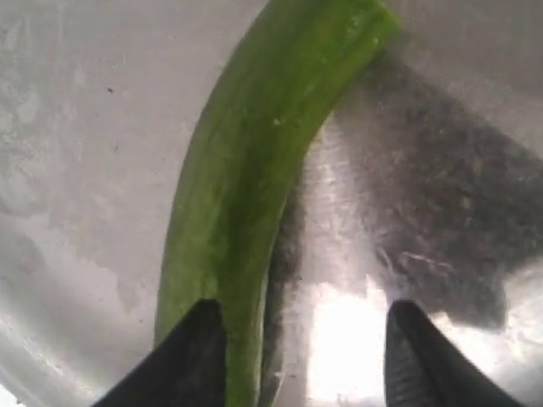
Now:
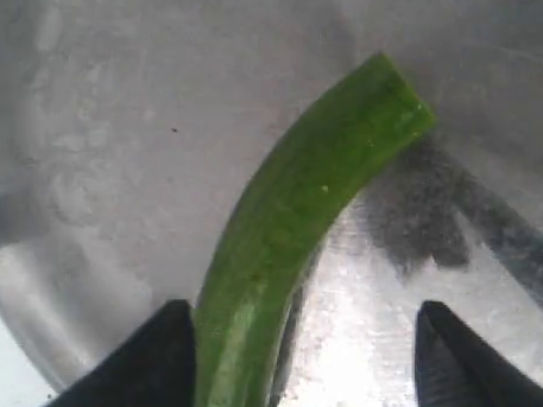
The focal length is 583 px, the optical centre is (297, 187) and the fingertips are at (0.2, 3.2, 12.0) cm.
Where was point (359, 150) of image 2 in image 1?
[309, 69]
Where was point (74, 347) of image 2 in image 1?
[37, 349]
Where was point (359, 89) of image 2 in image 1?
out of view
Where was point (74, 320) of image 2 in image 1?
[35, 320]
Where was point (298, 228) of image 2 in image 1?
[253, 177]
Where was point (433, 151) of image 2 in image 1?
[408, 67]
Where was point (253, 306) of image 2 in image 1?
[217, 276]
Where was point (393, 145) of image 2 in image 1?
[351, 58]
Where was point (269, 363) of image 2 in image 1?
[252, 339]
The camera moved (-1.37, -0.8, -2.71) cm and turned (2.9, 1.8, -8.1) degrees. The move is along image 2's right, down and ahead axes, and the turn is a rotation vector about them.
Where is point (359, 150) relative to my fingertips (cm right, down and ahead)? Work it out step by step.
Same point in image 1: (309, 69)
Lens distortion: small
Corrected for the turn = (309, 69) rotated by (-2.9, -1.8, 8.1) degrees = (305, 101)
Disparity in x = 305 − 359 = -54 px
Pixels from centre = 305 − 297 = 8 px
Depth = (focal length × move right − pixels from centre × move ahead) ÷ disparity = (583 × (-1.37) − 8 × (-2.71)) ÷ (-54) = (-798.71 − (-21.68)) ÷ (-54) = -777.03 ÷ (-54) = 14.4 cm
Right of the camera = (x − centre x) × depth ÷ focal length = (359 − 297) × 14.4 ÷ 583 = 1.5 cm
Down from the camera = (y − centre y) × depth ÷ focal length = (150 − 187) × 14.4 ÷ 583 = -0.9 cm
From the fingertips = (right, down, depth) − fingertips = (1.5, -0.9, 14.4) − (0.2, 3.2, 12.0) = (1.3, -4.1, 2.4) cm
Is that point where the fingertips would close? no
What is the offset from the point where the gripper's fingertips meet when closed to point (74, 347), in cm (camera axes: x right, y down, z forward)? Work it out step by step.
Same point in image 1: (37, 349)
Lens distortion: small
Corrected for the turn = (37, 349) rotated by (-2.9, -1.8, 8.1) degrees = (-12, 343)
Disparity in x = -12 − 74 = -86 px
Pixels from centre = -12 − 297 = -309 px
Depth = (focal length × move right − pixels from centre × move ahead) ÷ disparity = (583 × (-1.37) − (-309) × (-2.71)) ÷ (-86) = (-798.71 − 837.39) ÷ (-86) = -1636.1 ÷ (-86) = 19.0 cm
Right of the camera = (x − centre x) × depth ÷ focal length = (74 − 297) × 19.0 ÷ 583 = -7.3 cm
Down from the camera = (y − centre y) × depth ÷ focal length = (347 − 187) × 19.0 ÷ 583 = 5.2 cm
From the fingertips = (right, down, depth) − fingertips = (-7.3, 5.2, 19.0) − (0.2, 3.2, 12.0) = (-7.5, 2.0, 7.0) cm
Is that point where the fingertips would close? no
